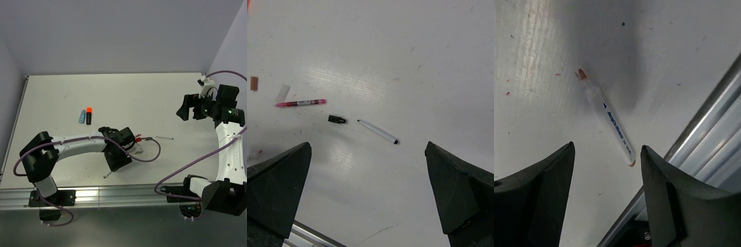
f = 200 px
Which sits in front relative to the camera, the slim grey pen located at column 606, row 116 or the tabletop located at column 513, row 77? Answer: The tabletop
Compute the norm of the vector from the spot at column 641, row 78 to the tabletop located at column 513, row 77. Answer: Approx. 3.7 in
how far away is the spot at column 641, row 84 from the camera in this shot Answer: Approx. 6.3 in
At what distance from the camera does the spot at column 687, row 193 appear? Answer: Approx. 2.5 in
Can you tell how far the spot at column 579, row 122 is from the camera? Answer: Approx. 7.0 in
Need depth of the spot at column 719, row 134 from the camera. Answer: Approx. 8.0 in
distance from camera to the spot at column 641, row 78? Answer: Approx. 6.1 in
